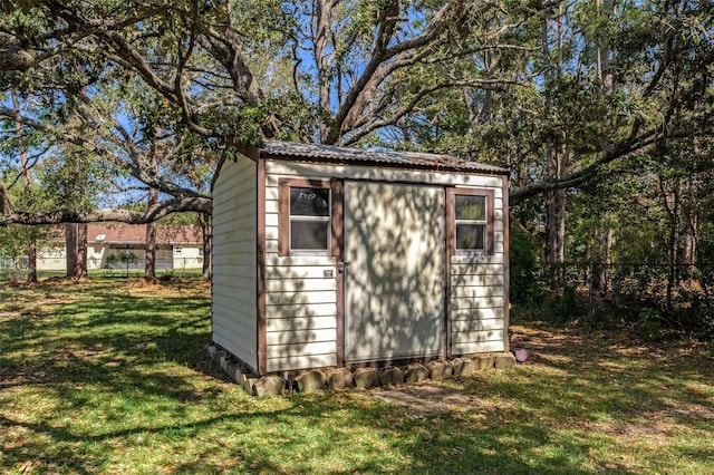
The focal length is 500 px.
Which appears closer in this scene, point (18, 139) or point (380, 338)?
point (380, 338)

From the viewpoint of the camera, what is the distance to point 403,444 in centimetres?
421

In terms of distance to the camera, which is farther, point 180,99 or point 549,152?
point 549,152

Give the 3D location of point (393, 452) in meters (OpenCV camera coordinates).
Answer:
(0.30, 1.75, 4.04)

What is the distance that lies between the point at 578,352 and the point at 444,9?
6.34 metres

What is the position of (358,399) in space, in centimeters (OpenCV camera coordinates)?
(2, 181, 552)

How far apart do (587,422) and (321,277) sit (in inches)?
126

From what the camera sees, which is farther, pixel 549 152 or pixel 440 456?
pixel 549 152

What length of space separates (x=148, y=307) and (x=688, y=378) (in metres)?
13.0

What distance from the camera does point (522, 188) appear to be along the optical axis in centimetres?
1084

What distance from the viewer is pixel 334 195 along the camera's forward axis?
20.0 feet

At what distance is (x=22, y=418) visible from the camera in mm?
4836

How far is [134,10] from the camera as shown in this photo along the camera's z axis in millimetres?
5023

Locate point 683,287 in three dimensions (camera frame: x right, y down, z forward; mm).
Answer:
(5996, 912, 9109)

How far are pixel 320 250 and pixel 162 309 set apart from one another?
9459 millimetres

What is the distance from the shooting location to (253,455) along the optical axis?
3.95 metres

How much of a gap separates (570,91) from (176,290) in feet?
52.2

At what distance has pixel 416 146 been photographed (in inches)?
527

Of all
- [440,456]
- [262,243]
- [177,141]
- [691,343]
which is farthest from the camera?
[177,141]

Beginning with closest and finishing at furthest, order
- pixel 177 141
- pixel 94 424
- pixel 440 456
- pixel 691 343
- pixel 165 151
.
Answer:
pixel 440 456, pixel 94 424, pixel 691 343, pixel 177 141, pixel 165 151

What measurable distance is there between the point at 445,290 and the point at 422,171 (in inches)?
64.6

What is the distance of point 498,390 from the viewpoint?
5914 millimetres

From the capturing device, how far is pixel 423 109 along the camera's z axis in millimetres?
13328
